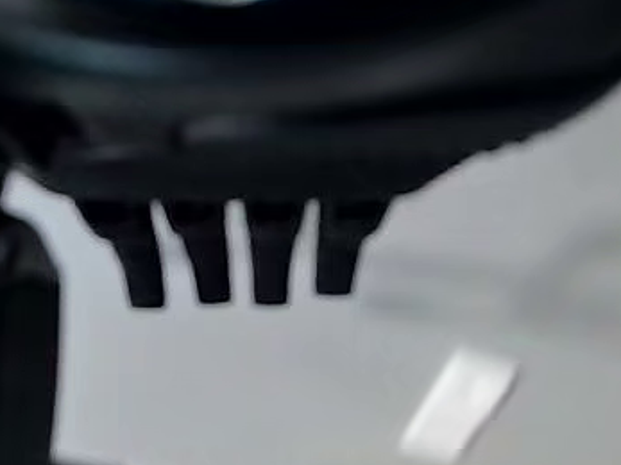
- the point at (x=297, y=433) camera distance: 0.722 m
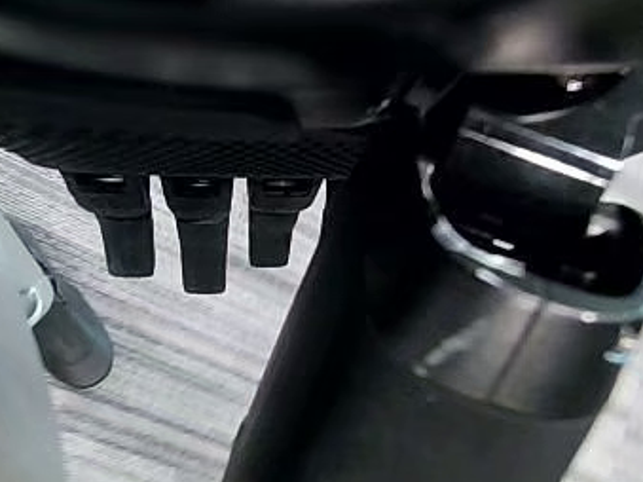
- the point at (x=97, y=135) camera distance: 0.075 m
